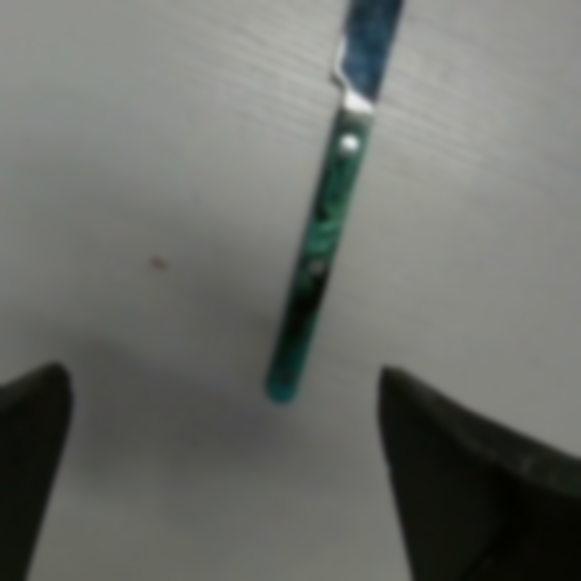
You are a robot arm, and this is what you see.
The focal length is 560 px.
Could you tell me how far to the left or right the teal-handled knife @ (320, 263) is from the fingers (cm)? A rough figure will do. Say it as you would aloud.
right: three centimetres

